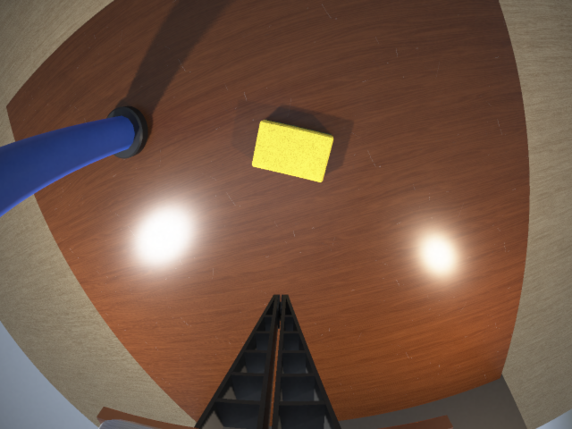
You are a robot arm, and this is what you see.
To line up with the spot at pixel (365,239), the gripper must shift right.
Lining the jaws up with the sponge seen at (292,150) requires a translation of 0.003 m right and 0.083 m up.
Aligning the claw with the spot at pixel (436,106) in the gripper frame takes 0.219 m right and 0.158 m up.
To reach the spot at pixel (5,181), the hand has to go left.
